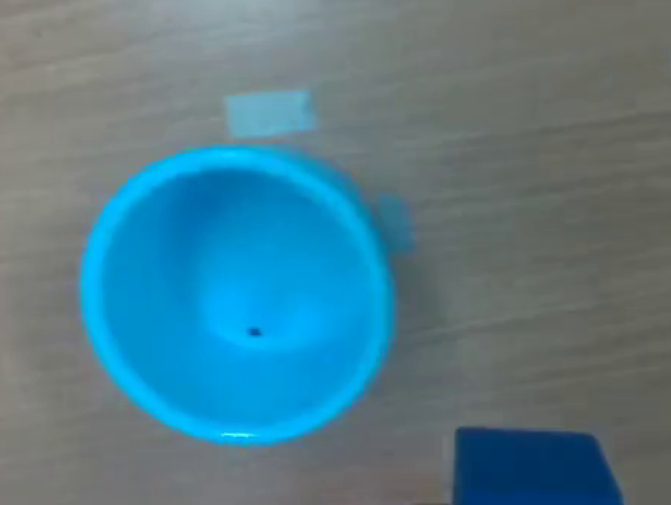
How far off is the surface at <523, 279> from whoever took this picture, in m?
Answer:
Estimated at 0.357 m.
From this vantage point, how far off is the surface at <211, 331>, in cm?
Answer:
I'd say 36.1 cm.
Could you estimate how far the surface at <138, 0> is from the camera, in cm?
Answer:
Roughly 34.9 cm from the viewpoint.
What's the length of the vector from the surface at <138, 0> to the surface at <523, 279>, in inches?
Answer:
approx 7.1 in
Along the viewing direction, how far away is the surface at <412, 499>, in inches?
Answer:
Its depth is about 15.1 in.
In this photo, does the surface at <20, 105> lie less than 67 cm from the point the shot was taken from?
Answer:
Yep.
